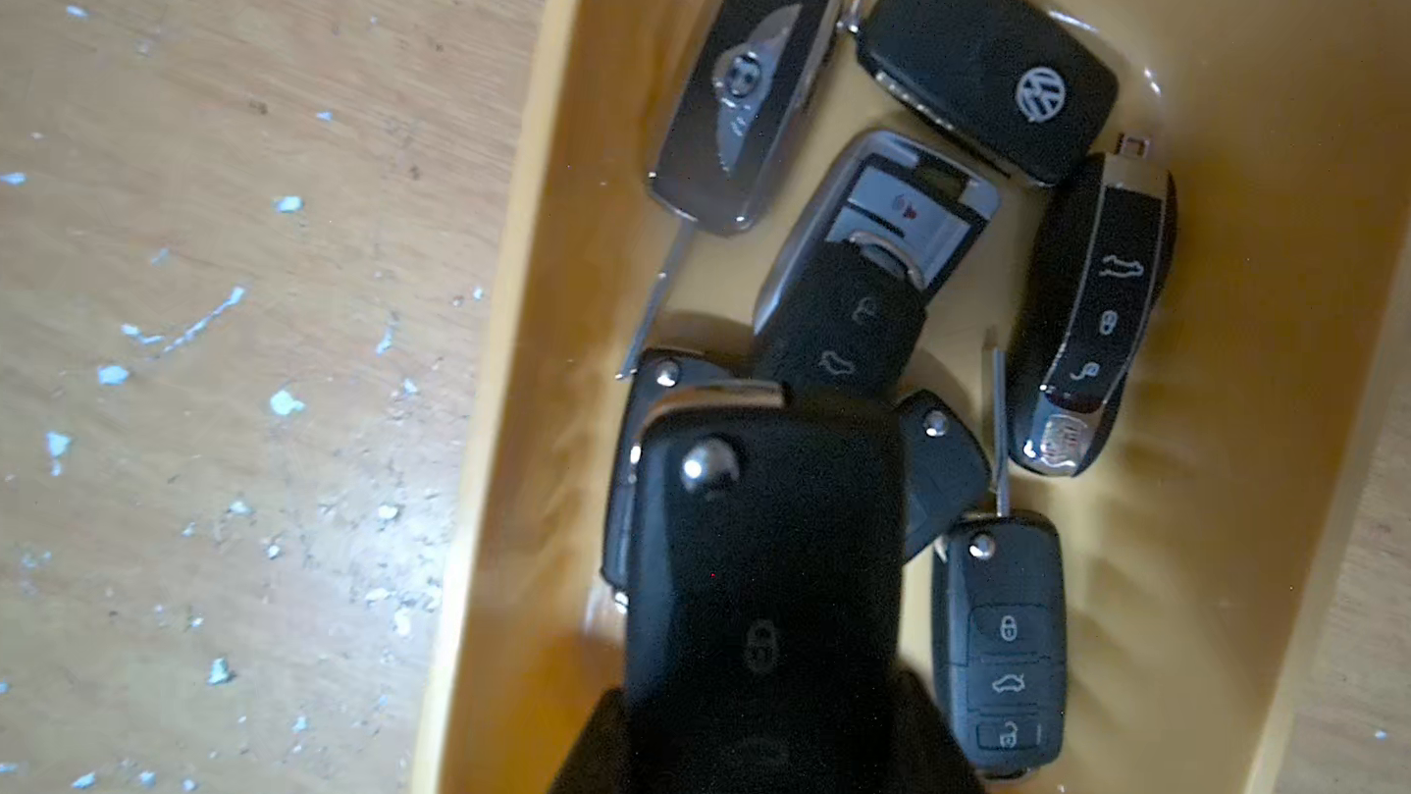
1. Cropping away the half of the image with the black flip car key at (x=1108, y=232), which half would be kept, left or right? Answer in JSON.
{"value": "left"}
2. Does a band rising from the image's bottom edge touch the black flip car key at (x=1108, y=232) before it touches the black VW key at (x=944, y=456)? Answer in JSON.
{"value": "no"}
